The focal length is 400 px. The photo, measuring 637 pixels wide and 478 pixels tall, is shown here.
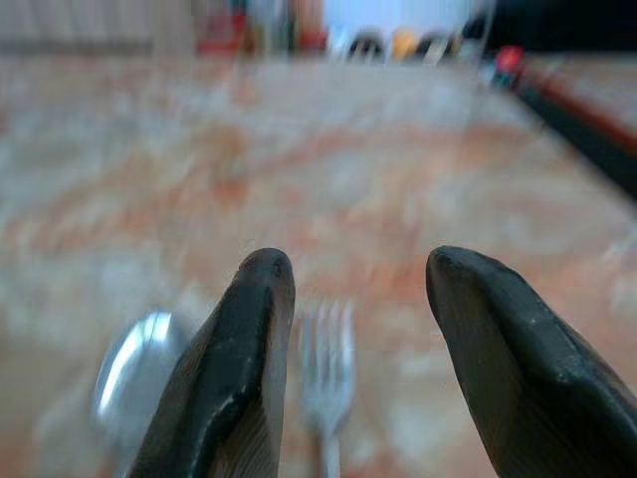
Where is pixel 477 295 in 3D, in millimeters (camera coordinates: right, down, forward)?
(29, 11, 75)

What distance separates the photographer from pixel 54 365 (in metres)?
0.19

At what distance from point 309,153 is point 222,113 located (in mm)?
165

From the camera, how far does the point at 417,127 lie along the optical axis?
0.46 m

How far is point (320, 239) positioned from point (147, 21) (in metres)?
0.85

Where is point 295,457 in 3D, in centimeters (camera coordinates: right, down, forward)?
(-1.0, 8.6, 15.8)

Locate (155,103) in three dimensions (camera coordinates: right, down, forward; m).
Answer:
(-0.217, -0.177, 0.533)

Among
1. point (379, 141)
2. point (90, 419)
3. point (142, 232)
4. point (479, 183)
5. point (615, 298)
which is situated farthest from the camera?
point (379, 141)

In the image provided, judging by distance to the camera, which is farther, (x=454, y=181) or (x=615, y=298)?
(x=454, y=181)

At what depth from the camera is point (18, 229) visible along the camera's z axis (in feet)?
0.94

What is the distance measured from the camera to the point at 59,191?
0.33m

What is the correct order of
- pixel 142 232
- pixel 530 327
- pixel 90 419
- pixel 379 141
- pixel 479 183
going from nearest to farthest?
pixel 530 327 < pixel 90 419 < pixel 142 232 < pixel 479 183 < pixel 379 141

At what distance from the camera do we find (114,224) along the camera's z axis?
29.2cm

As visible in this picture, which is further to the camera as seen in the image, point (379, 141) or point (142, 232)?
point (379, 141)

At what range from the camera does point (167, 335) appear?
190 mm

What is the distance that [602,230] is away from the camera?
0.950 feet

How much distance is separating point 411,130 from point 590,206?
196mm

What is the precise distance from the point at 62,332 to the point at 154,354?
0.213ft

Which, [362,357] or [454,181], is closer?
[362,357]

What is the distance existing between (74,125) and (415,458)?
487 mm

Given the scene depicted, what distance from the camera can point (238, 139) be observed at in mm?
425

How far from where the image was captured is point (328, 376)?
0.615 feet

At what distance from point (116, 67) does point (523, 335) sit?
905 millimetres
